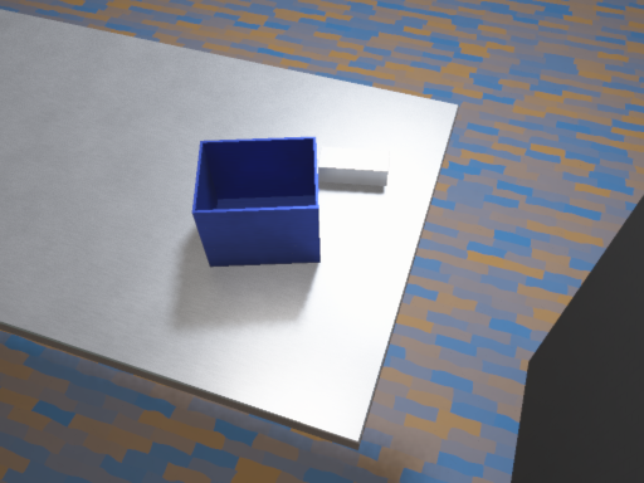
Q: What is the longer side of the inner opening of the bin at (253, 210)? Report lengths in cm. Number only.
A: 13.4
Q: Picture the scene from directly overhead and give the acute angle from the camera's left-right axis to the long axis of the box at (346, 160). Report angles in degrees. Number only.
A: 6
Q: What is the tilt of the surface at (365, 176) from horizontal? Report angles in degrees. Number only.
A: 89
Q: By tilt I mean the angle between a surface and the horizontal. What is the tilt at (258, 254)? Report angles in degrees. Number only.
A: 90
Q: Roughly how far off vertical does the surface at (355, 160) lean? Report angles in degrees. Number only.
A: 90
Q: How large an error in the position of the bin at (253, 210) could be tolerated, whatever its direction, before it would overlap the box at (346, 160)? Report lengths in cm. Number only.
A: 2.3
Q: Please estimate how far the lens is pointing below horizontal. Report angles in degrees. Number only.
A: 55
